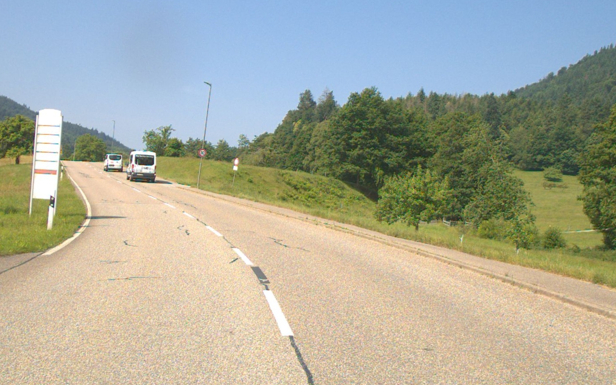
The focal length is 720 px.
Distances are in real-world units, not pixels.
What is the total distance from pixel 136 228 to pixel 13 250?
6.58m

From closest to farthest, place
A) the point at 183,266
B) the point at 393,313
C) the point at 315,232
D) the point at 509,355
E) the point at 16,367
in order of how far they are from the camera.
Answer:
the point at 16,367
the point at 509,355
the point at 393,313
the point at 183,266
the point at 315,232

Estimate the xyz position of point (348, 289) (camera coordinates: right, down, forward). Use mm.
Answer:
(601, 1360, 10623)

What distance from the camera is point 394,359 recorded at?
6.56 m

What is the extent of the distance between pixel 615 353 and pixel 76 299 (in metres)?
6.36

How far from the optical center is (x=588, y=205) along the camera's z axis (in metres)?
67.1

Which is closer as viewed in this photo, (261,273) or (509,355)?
(509,355)

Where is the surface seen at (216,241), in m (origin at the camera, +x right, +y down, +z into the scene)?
(-2.25, 1.15, 17.56)

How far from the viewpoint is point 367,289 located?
10667 millimetres

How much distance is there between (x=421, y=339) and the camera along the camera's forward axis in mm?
7290

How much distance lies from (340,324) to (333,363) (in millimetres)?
1701

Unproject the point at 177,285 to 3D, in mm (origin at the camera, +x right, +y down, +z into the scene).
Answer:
(-1962, 1329, 10660)

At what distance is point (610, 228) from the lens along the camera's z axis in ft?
217

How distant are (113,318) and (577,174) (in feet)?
218

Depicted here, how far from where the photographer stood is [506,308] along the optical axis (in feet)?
30.6

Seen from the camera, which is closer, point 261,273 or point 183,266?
point 261,273

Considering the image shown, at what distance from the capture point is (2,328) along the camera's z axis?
7.42 metres

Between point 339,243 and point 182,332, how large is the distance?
1048cm

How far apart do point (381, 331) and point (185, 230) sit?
13.5m

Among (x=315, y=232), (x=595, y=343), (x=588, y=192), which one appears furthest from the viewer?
(x=588, y=192)

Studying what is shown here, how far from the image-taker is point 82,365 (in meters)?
5.88

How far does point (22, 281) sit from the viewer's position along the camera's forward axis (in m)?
10.7

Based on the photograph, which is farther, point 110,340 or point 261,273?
point 261,273
